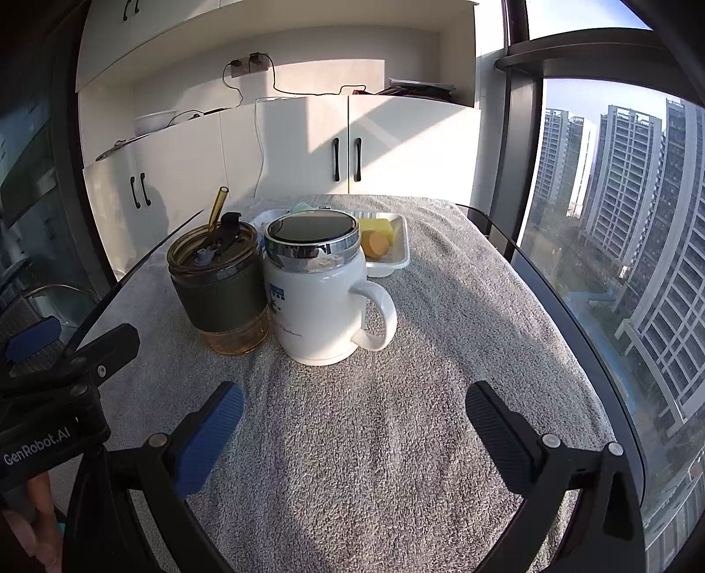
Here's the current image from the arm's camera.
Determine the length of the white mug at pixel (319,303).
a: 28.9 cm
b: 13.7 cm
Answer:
b
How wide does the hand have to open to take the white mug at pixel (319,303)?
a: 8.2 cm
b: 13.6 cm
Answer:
a
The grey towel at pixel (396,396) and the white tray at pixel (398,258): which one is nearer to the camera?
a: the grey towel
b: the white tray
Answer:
a
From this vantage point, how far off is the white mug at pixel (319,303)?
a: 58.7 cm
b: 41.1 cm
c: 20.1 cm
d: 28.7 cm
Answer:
c
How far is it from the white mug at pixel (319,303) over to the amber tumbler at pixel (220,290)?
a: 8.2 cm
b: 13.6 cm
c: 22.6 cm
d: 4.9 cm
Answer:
a
